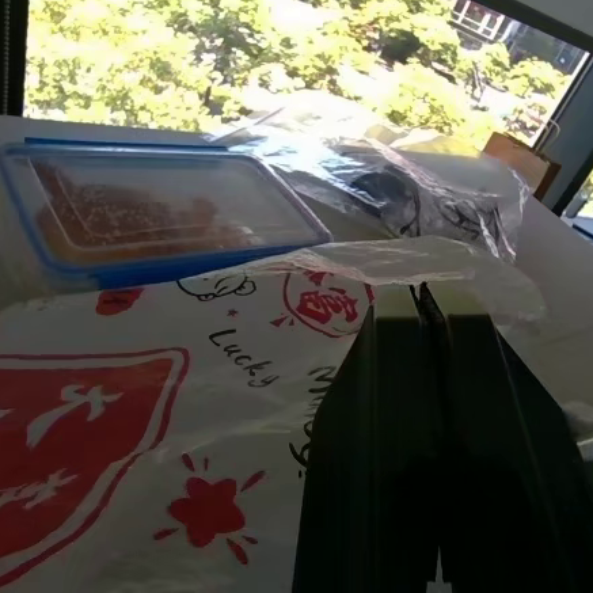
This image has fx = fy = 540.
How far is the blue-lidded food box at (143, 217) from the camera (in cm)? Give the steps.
Real size ≈ 20.8 cm
Opposite edges: (18, 213), (321, 224)
Apparent size = √((321 - 18)² + (224 - 213)²) = 303 px
Depth = focal length · real size / apparent size = 540 · 20.8 / 303 = 37.1 cm
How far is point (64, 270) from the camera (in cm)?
27.3
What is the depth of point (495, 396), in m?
0.067
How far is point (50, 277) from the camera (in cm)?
27.7
